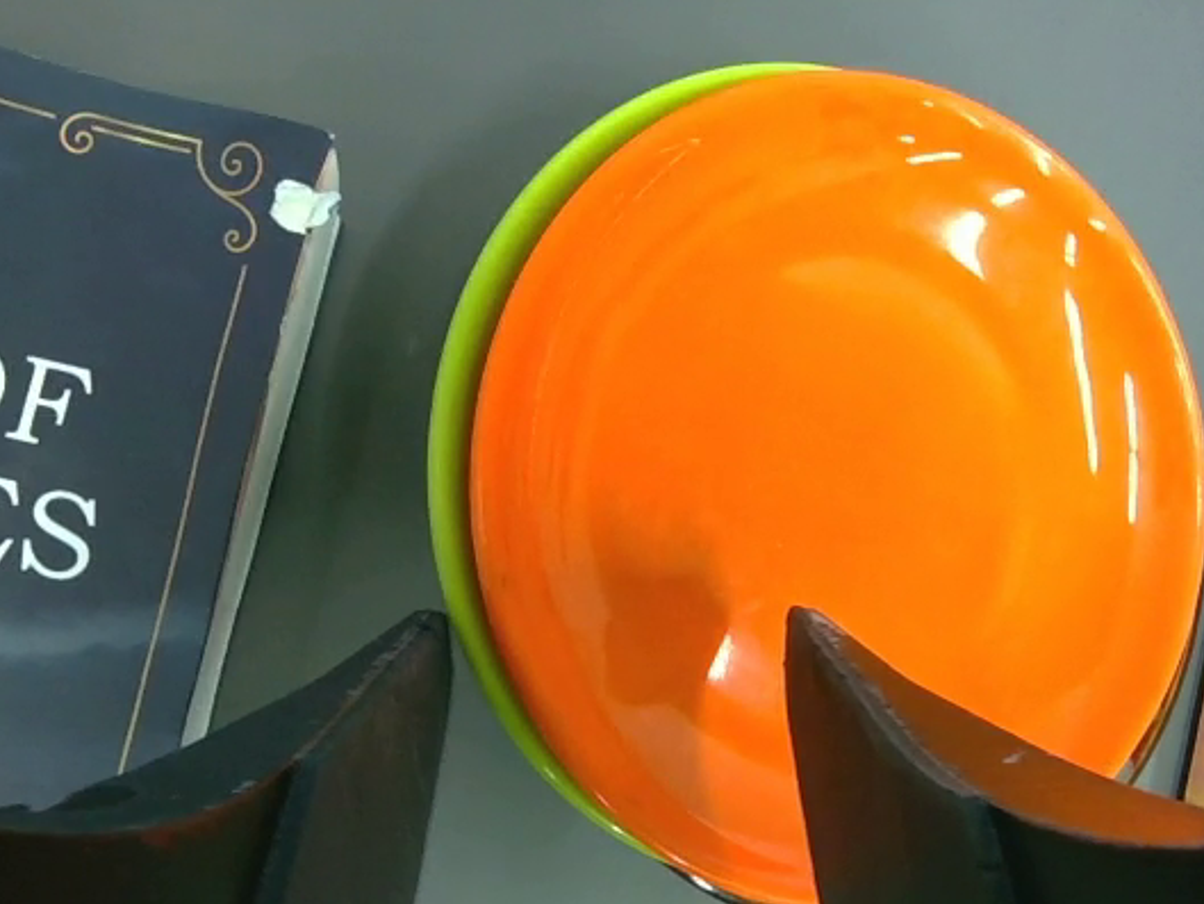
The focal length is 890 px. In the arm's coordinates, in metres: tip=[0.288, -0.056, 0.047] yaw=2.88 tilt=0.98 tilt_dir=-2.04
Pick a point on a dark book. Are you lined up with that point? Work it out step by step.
Dark book: pixel (99, 253)
Spot straight below the gripper: (612, 632)
Offset right in the picture ≈ -0.081 m
Offset up in the picture ≈ 0.059 m
Picture right, in the arm's axes = (cos(yaw), sin(yaw)) = (cos(2.88), sin(2.88)) = (-0.966, 0.259)
Picture up, in the arm's axes = (-sin(yaw), cos(yaw)) = (-0.259, -0.966)
Move = offset right · picture right + offset up · picture up = -0.081 · (-0.966, 0.259) + 0.059 · (-0.259, -0.966) = (0.063, -0.078) m
Target = tip + move = (0.288, -0.056) + (0.063, -0.078) = (0.351, -0.134) m
Length of the move = √(0.063² + (-0.078)²) = 0.100 m
Lined up (within 0.02 m)? 0.100 ≥ 0.02, so no
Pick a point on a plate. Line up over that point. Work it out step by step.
Plate: pixel (836, 356)
Spot straight below the gripper: (612, 632)
Offset right in the picture ≈ 0.043 m
Offset up in the picture ≈ 0.051 m
Picture right, in the arm's axes = (cos(yaw), sin(yaw)) = (cos(2.88), sin(2.88)) = (-0.966, 0.259)
Picture up, in the arm's axes = (-sin(yaw), cos(yaw)) = (-0.259, -0.966)
Move = offset right · picture right + offset up · picture up = 0.043 · (-0.966, 0.259) + 0.051 · (-0.259, -0.966) = (-0.055, -0.038) m
Target = tip + move = (0.288, -0.056) + (-0.055, -0.038) = (0.233, -0.094) m
Length of the move = √((-0.055)² + (-0.038)²) = 0.067 m
Lined up to begin with (within 0.02 m)? 0.067 ≥ 0.02, so no
